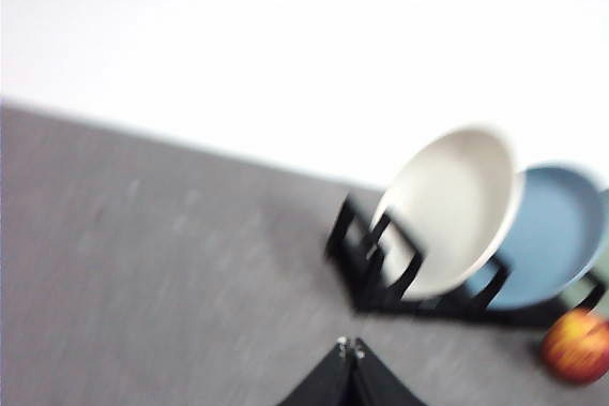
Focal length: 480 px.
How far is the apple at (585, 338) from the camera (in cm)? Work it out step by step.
True size ≈ 7.7 cm
Edge pixels: (565, 379), (597, 315)
Size in pixels = √((597 - 565)² + (379 - 315)²) = 72 px
Distance from the camera = focal length × true size / size in pixels = 480 × 7.7 / 72 = 51.3 cm
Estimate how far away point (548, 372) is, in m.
0.537
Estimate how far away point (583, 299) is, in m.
0.641
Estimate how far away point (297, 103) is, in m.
0.773
